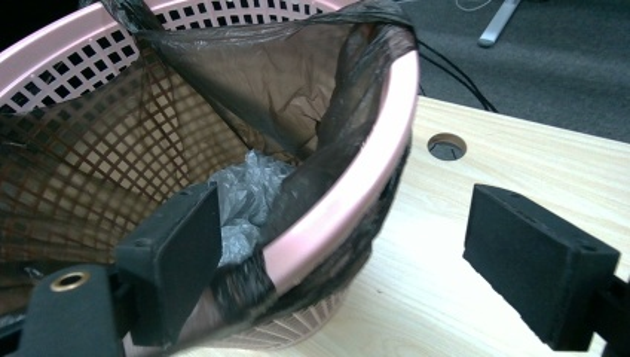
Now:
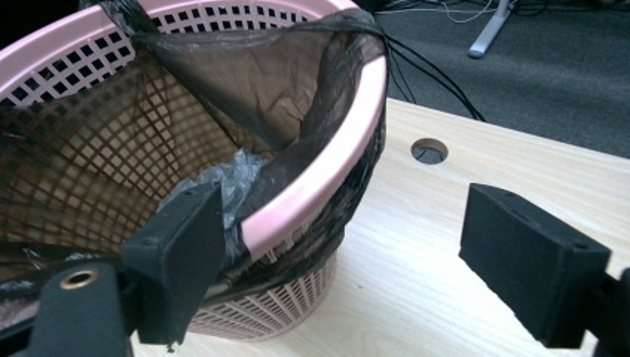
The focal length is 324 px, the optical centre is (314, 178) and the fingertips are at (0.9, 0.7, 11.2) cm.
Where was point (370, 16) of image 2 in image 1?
[396, 5]
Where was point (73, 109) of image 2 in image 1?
[76, 113]
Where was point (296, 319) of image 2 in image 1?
[314, 328]
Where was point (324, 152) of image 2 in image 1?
[356, 162]
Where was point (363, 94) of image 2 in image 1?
[394, 94]
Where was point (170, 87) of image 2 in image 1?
[176, 87]
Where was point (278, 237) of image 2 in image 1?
[307, 265]
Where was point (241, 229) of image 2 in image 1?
[263, 258]
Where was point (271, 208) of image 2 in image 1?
[298, 232]
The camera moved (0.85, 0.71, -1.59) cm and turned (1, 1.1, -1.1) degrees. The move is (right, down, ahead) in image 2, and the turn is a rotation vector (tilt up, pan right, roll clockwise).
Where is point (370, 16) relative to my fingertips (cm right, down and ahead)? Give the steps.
Same point in image 1: (396, 5)
Lens distortion: small
With the camera's turn undone = (396, 5) rotated by (-1, -1.1, 1.1) degrees = (392, 15)
Shift in x = 392 − 370 = 22 px
Pixels from centre = 392 − 314 = 78 px
Depth = (focal length × move right − pixels from centre × move ahead) / shift = (324 × 0.85 − 78 × (-1.59)) / 22 = (275.4 − (-124.02)) / 22 = 399.42 / 22 = 18.2 cm
Right of the camera = (x − centre x) × depth / focal length = (370 − 314) × 18.2 / 324 = 3.1 cm
Down from the camera = (y − centre y) × depth / focal length = (16 − 178) × 18.2 / 324 = -9.1 cm
From the fingertips = (right, down, depth) − fingertips = (3.1, -9.1, 18.2) − (0.9, 0.7, 11.2) = (2.2, -9.8, 7.0) cm
Would the fingertips close on that exact spot? no
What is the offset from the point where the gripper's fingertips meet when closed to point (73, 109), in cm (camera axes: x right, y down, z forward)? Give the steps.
Same point in image 1: (76, 113)
Lens distortion: small
With the camera's turn undone = (76, 113) rotated by (-1, -1.1, 1.1) degrees = (68, 113)
Shift in x = 68 − 73 = -5 px, too small to triangulate
Depth by eye ≈ 25.2 cm
Right of the camera ≈ -19.0 cm
Down from the camera ≈ -5.4 cm
From the fingertips = (right, down, depth) − fingertips = (-19.0, -5.4, 25.2) − (0.9, 0.7, 11.2) = (-19.9, -6.1, 14.0) cm
Would the fingertips close on that exact spot? no
